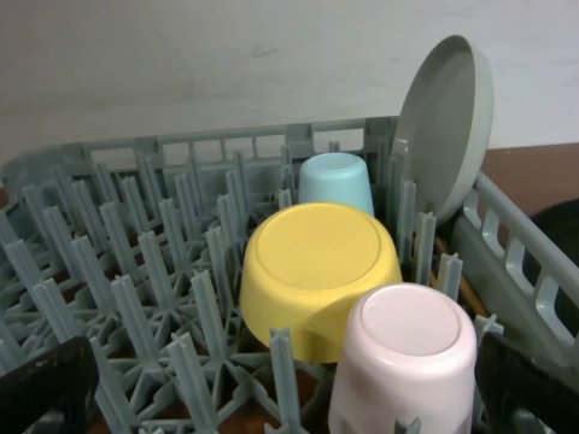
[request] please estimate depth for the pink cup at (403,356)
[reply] 0.167 metres
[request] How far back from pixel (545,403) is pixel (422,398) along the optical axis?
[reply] 0.095 metres
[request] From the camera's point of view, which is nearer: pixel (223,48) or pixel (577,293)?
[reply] pixel (577,293)
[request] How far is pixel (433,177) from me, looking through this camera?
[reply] 0.371 metres
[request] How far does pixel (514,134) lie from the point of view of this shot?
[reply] 0.598 metres
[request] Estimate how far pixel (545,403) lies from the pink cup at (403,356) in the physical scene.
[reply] 0.099 metres
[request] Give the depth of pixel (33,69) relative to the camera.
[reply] 0.562 metres
